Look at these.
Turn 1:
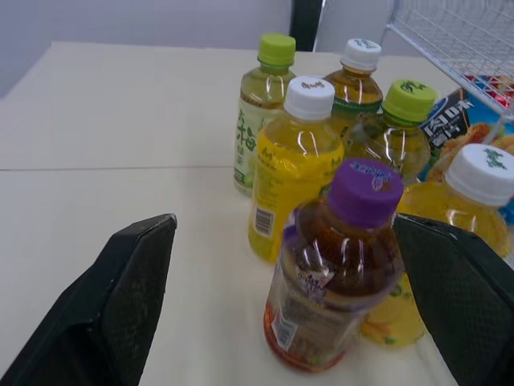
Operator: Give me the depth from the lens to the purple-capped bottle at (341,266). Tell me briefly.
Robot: Approximately 146 millimetres.
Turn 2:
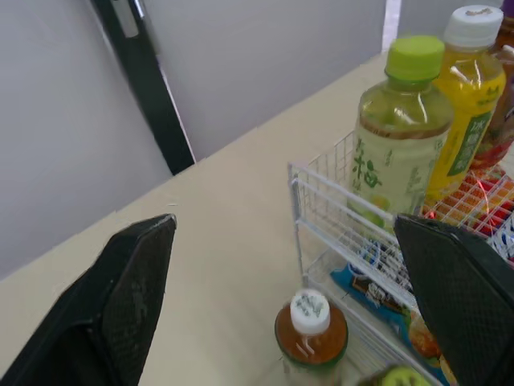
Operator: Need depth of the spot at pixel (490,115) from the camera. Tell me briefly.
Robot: The camera is 230 millimetres from the spot at pixel (490,115).
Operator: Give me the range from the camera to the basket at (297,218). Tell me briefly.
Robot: 292 millimetres from the camera.
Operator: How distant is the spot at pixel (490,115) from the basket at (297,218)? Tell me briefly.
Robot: roughly 169 millimetres
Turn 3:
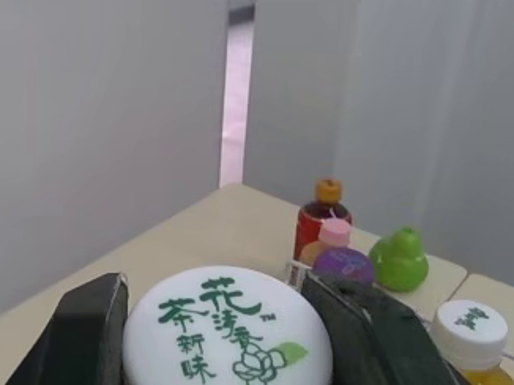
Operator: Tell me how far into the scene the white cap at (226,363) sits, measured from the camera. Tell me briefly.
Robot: Approximately 80 millimetres.
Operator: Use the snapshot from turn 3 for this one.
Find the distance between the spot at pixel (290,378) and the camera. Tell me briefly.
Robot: Its depth is about 79 millimetres.
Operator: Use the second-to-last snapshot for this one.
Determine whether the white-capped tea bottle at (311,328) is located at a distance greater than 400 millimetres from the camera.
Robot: no
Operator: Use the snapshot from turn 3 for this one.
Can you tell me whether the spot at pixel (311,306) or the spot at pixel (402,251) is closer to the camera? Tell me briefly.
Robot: The spot at pixel (311,306).
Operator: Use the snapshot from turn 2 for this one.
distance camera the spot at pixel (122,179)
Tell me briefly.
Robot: It's about 697 millimetres away.
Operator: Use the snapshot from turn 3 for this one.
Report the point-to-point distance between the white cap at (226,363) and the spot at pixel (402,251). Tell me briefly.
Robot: My estimate is 718 millimetres.
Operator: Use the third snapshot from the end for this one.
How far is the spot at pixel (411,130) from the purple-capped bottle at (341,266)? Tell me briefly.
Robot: I get 120 millimetres.
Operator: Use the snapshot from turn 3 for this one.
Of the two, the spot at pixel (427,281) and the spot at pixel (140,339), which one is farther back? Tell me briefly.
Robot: The spot at pixel (427,281) is further.
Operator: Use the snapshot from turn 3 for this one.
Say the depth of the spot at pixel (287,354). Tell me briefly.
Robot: 82 millimetres or so.
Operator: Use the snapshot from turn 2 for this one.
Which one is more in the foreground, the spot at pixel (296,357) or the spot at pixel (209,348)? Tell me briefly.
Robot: The spot at pixel (296,357) is nearer.
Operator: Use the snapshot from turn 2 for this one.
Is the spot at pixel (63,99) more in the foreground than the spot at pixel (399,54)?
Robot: no
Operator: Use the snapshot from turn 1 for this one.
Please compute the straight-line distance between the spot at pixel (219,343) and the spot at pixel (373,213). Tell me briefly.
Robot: Around 156 millimetres, point to point.
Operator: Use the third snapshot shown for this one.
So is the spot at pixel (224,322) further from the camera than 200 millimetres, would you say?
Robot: no
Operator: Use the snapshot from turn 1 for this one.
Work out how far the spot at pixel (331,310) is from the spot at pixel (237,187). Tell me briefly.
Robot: 205 millimetres or so.
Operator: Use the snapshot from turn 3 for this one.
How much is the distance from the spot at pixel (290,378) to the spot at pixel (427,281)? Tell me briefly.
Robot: Around 781 millimetres, point to point.
